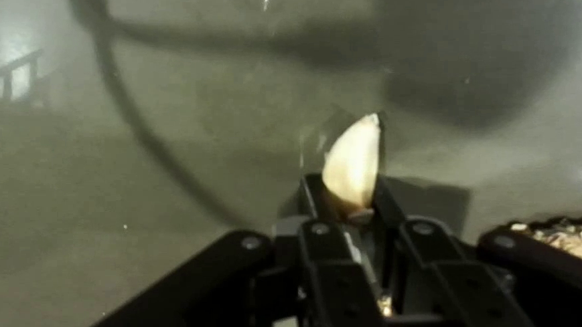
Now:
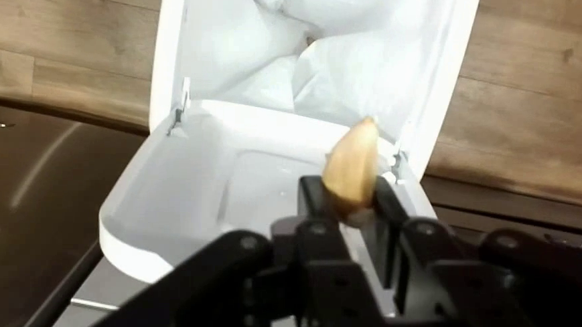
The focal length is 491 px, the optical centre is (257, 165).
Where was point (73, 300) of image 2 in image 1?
out of view
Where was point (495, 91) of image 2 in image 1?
out of view
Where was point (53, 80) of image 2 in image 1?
out of view
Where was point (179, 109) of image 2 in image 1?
out of view
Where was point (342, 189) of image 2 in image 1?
moved
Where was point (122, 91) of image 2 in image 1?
out of view
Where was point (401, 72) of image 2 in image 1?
out of view
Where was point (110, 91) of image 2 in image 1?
out of view
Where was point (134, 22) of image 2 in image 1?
out of view
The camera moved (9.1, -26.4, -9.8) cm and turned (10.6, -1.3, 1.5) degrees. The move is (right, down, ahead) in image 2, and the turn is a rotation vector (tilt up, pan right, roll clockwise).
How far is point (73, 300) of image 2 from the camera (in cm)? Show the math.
Same point in image 1: out of view, so can't triangulate
Estimated depth: about 44.7 cm
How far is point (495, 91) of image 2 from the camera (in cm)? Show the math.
Same point in image 1: out of view, so can't triangulate
Estimated depth: about 105.2 cm
